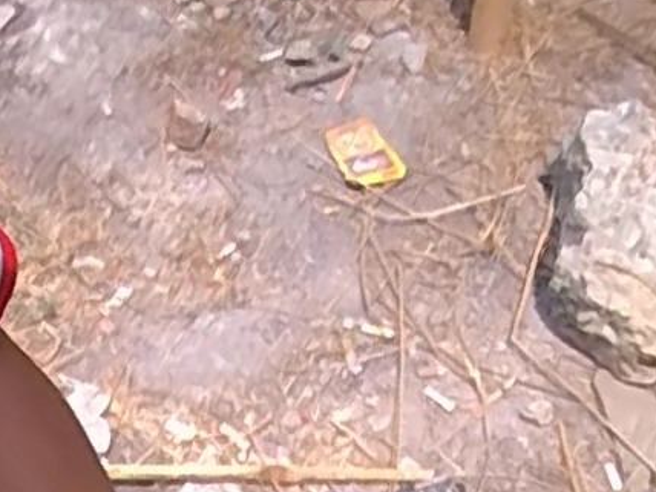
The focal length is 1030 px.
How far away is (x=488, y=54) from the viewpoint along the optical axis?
125.5 cm

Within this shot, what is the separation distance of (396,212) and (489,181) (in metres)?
0.115

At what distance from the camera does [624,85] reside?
1259 mm

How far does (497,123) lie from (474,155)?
60mm

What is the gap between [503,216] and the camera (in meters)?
1.112

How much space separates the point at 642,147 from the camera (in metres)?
1.068

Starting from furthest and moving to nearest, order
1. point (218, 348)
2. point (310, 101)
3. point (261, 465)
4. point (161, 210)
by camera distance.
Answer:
point (310, 101) → point (161, 210) → point (218, 348) → point (261, 465)

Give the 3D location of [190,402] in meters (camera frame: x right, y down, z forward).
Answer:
(-0.128, 0.146, 0.960)

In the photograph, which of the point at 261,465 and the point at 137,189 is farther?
the point at 137,189

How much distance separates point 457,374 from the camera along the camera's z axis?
995 millimetres

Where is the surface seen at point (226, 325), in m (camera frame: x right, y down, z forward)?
(-0.100, 0.078, 1.012)

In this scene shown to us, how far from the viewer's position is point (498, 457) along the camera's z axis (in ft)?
3.088

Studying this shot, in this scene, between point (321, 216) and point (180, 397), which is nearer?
point (180, 397)

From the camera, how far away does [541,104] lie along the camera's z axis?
1.235m

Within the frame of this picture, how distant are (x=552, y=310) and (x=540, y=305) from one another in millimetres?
19

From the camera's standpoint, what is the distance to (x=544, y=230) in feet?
3.719

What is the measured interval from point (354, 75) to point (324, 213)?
23.1 centimetres

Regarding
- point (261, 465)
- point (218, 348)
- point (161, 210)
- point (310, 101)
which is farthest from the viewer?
point (310, 101)

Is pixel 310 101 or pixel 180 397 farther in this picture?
pixel 310 101

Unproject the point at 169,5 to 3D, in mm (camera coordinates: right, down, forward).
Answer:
(-202, -306, 1308)

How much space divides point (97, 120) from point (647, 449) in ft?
2.305

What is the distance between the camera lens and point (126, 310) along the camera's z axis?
103.1 centimetres

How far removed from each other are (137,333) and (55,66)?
1.304 ft
